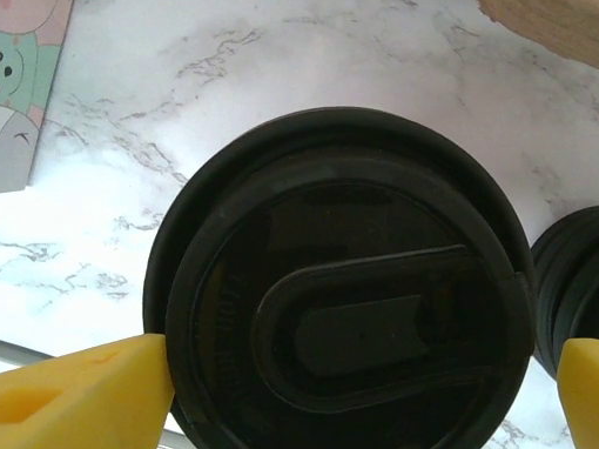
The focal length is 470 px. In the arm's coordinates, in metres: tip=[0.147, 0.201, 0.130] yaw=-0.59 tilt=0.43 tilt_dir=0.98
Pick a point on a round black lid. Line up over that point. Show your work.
Round black lid: at (338, 283)
Going straight down, the gripper lands at: (366, 352)
Offset right in the image ≈ -0.005 m
Offset up in the image ≈ 0.015 m
Image right, in the arm's axes = (cos(yaw), sin(yaw)) = (cos(-0.59), sin(-0.59)) = (0.831, -0.556)
Image up, in the arm's axes = (-sin(yaw), cos(yaw)) = (0.556, 0.831)
Move = offset right × image right + offset up × image up = -0.005 × (0.831, -0.556) + 0.015 × (0.556, 0.831) = (0.004, 0.015) m
New position = tip + move = (0.147, 0.201) + (0.004, 0.015) = (0.151, 0.216) m
Distance to move = √(0.004² + 0.015²) = 0.016 m
Already lined up (within 0.02 m)? 0.016 < 0.02, so yes
